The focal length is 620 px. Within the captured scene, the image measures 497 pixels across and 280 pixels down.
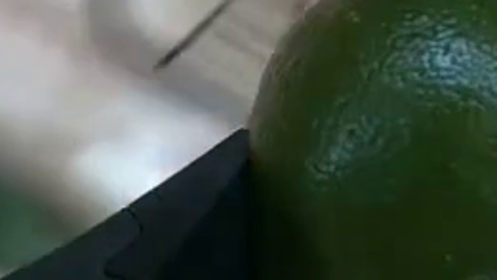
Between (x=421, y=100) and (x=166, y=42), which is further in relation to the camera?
(x=166, y=42)

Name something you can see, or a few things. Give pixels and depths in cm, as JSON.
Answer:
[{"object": "dark green lime", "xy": [419, 166], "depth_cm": 8.1}]

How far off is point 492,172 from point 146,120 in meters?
0.224

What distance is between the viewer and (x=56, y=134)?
0.956 feet

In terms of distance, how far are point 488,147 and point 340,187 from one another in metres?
0.021

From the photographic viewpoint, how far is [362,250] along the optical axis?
0.276ft

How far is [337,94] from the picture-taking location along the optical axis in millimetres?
84

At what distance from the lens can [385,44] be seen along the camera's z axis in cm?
8.2

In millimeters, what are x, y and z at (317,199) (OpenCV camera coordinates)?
(10, 8, 86)

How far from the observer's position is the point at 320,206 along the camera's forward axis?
0.280 ft

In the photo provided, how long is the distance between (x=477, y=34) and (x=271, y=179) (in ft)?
0.117

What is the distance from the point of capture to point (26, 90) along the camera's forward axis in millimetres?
288

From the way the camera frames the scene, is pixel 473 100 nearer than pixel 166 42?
Yes

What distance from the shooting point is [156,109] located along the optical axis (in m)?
0.288

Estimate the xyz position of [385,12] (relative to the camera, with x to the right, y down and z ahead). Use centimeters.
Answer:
(1.9, -1.8, 8.4)

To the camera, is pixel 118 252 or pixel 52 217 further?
pixel 52 217

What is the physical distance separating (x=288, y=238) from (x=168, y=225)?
21 millimetres

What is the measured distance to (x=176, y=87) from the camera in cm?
28.6
